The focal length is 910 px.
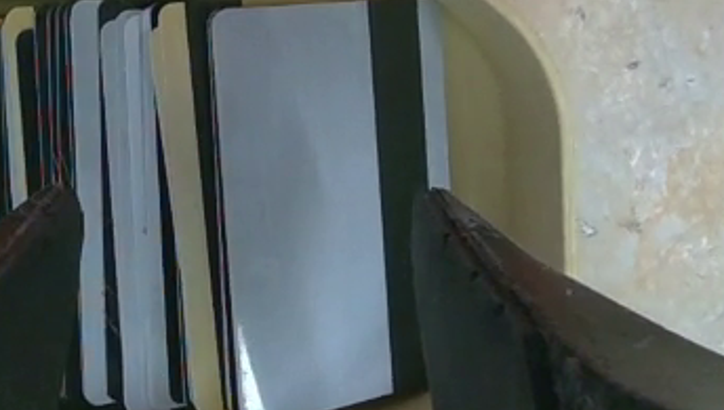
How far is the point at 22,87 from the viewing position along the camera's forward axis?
0.18m

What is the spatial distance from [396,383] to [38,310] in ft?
0.34

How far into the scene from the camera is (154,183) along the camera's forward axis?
17.9 centimetres

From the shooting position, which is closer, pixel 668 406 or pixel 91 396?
pixel 668 406

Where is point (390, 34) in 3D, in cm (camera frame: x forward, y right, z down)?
(18.9, 0.6, -3.6)

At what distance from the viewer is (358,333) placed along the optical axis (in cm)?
19.5

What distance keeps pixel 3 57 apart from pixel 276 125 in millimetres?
58

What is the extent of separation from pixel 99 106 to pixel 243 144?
3.0 centimetres

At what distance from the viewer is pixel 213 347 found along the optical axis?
0.606 feet

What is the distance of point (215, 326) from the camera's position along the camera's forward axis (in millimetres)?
184

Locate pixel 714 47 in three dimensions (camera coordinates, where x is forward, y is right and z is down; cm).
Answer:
(22.4, 8.2, -3.8)

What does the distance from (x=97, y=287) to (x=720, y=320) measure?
0.490 feet

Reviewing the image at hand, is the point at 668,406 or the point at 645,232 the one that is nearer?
the point at 668,406

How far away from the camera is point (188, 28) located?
176mm

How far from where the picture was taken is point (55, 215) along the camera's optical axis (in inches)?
5.02

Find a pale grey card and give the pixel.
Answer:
(304, 207)

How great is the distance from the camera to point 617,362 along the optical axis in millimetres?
88

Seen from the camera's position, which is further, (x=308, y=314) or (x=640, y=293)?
(x=640, y=293)
